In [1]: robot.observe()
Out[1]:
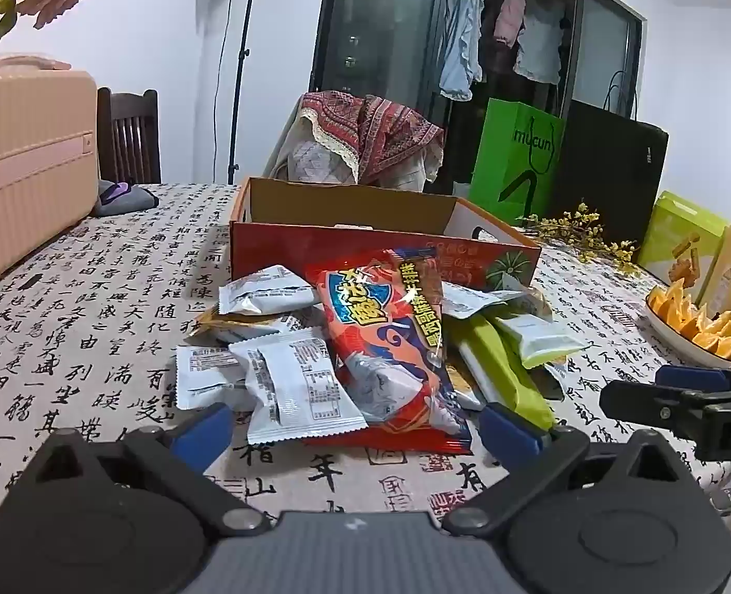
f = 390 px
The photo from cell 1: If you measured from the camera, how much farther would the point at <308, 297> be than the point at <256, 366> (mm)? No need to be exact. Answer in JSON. {"estimate_mm": 57}
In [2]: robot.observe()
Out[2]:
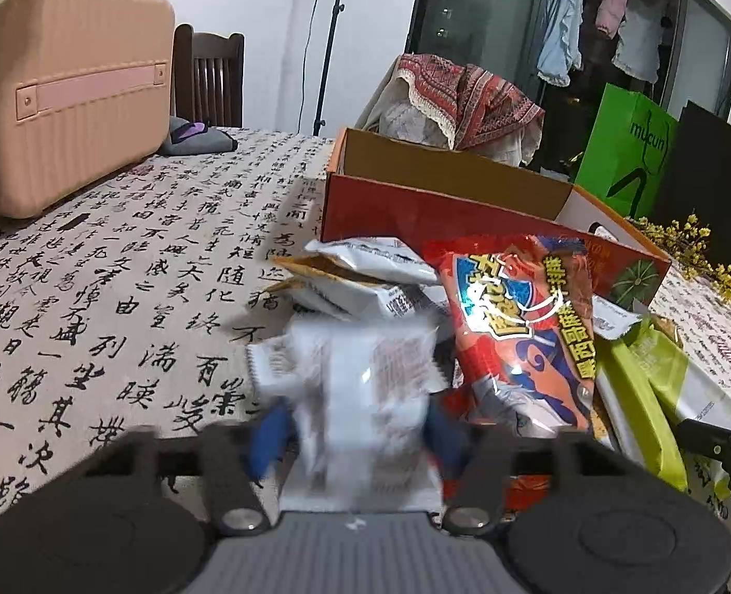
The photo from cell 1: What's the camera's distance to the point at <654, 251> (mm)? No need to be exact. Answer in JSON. {"estimate_mm": 708}
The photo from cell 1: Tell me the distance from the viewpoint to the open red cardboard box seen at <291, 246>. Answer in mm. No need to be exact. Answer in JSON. {"estimate_mm": 340}
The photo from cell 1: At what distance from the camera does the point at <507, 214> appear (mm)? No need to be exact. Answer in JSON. {"estimate_mm": 793}
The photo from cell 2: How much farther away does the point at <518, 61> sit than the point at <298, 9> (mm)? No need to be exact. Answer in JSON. {"estimate_mm": 273}
